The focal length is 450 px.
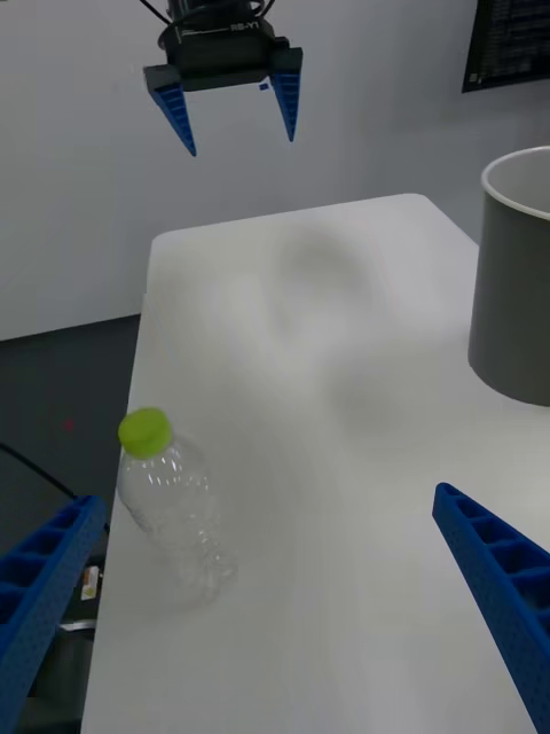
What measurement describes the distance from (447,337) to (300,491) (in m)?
0.316

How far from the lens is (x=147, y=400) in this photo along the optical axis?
584 mm

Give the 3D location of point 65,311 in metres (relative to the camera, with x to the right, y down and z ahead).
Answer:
(-0.916, -0.267, 2.011)

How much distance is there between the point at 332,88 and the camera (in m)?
1.619

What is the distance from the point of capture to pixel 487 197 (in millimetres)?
441

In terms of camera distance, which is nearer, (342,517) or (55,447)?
(342,517)

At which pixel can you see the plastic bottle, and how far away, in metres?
(174, 505), 0.292 metres

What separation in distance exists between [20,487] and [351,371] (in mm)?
1333

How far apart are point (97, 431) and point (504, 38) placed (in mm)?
1796

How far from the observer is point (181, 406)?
572 millimetres

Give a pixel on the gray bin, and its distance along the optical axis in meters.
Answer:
(517,276), 0.434 meters

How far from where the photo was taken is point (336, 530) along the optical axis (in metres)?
0.431

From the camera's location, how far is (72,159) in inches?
63.68

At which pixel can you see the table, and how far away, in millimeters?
(345, 379), 586 millimeters

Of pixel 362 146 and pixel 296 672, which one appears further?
pixel 362 146

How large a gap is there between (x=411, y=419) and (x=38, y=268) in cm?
181.6

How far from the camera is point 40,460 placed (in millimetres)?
1551

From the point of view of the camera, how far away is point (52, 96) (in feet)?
4.871

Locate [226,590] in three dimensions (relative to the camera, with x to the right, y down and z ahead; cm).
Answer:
(-3.9, 19.3, 39.4)

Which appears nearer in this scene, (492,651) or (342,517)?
(492,651)
